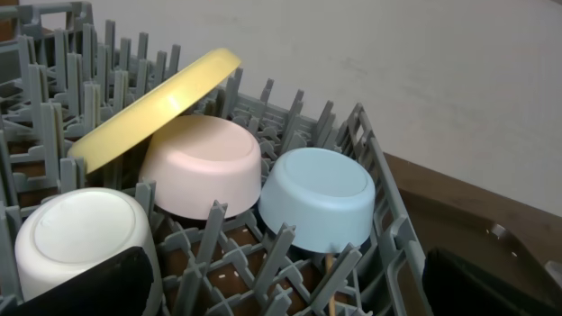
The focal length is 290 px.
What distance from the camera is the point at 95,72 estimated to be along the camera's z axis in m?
0.45

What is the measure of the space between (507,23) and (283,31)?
38.6 cm

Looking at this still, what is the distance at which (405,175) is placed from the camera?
57.4cm

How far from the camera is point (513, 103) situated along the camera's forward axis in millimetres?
554

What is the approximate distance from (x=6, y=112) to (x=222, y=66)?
0.27 meters

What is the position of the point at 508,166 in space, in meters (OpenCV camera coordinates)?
(0.487, 0.017, 0.617)

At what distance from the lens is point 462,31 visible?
50.6 cm

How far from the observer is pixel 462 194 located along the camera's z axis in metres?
0.59

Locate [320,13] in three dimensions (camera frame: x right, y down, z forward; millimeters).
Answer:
(69, -257, 517)

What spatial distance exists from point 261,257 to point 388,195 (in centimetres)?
14.1

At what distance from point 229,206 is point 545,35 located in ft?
2.00

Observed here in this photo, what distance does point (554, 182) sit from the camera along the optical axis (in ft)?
2.04

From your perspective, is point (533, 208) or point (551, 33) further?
point (533, 208)

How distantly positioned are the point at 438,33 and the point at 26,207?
61.7 cm

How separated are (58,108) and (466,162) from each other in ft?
2.30

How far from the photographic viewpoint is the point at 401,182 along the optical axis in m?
0.54

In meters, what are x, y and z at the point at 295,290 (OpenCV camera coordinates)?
(0.014, 0.122, 0.268)

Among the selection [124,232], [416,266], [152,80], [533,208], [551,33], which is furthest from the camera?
[533,208]

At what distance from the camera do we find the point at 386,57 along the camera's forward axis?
54.0 centimetres

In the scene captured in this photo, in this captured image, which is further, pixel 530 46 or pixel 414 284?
pixel 530 46

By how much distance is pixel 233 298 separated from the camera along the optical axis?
0.23 metres

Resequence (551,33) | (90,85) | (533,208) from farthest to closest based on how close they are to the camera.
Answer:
1. (533,208)
2. (551,33)
3. (90,85)

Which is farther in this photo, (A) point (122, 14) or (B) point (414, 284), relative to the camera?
(A) point (122, 14)
